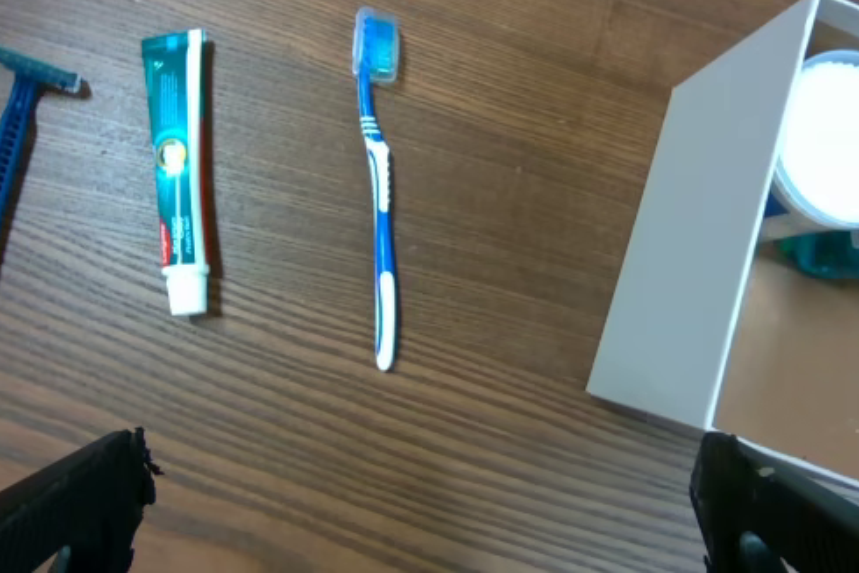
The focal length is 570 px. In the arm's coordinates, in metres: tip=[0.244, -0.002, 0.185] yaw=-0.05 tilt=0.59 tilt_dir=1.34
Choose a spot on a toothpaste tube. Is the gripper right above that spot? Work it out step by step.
Toothpaste tube: pixel (179, 172)
Spot straight below the gripper: (371, 372)
Error right in the image ≈ -0.095 m
Error up in the image ≈ 0.095 m
Image right, in the arm's axes = (cos(yaw), sin(yaw)) = (cos(-0.05), sin(-0.05)) = (0.999, -0.050)
Image up, in the arm's axes = (-sin(yaw), cos(yaw)) = (0.050, 0.999)
Move = error right × image right + error up × image up = -0.095 × (0.999, -0.050) + 0.095 × (0.050, 0.999) = (-0.090, 0.100) m
New position = tip + move = (0.244, -0.002) + (-0.090, 0.100) = (0.154, 0.098) m
Distance to move = √((-0.090)² + 0.100²) = 0.135 m
Lined up (within 0.02 m)? 0.135 ≥ 0.02, so no
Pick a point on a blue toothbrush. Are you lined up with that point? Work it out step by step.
Blue toothbrush: pixel (379, 190)
Spot straight below the gripper: (371, 372)
Error right in the image ≈ 0.002 m
Error up in the image ≈ 0.092 m
Image right, in the arm's axes = (cos(yaw), sin(yaw)) = (cos(-0.05), sin(-0.05)) = (0.999, -0.050)
Image up, in the arm's axes = (-sin(yaw), cos(yaw)) = (0.050, 0.999)
Move = error right × image right + error up × image up = 0.002 × (0.999, -0.050) + 0.092 × (0.050, 0.999) = (0.007, 0.092) m
New position = tip + move = (0.244, -0.002) + (0.007, 0.092) = (0.251, 0.090) m
Distance to move = √(0.007² + 0.092²) = 0.092 m
Lined up (within 0.02 m)? 0.092 ≥ 0.02, so no
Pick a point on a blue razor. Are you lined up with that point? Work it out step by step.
Blue razor: pixel (0, 160)
Spot straight below the gripper: (371, 372)
Error right in the image ≈ -0.183 m
Error up in the image ≈ 0.101 m
Image right, in the arm's axes = (cos(yaw), sin(yaw)) = (cos(-0.05), sin(-0.05)) = (0.999, -0.050)
Image up, in the arm's axes = (-sin(yaw), cos(yaw)) = (0.050, 0.999)
Move = error right × image right + error up × image up = -0.183 × (0.999, -0.050) + 0.101 × (0.050, 0.999) = (-0.178, 0.110) m
New position = tip + move = (0.244, -0.002) + (-0.178, 0.110) = (0.066, 0.108) m
Distance to move = √((-0.178)² + 0.110²) = 0.209 m
Lined up (within 0.02 m)? 0.209 ≥ 0.02, so no
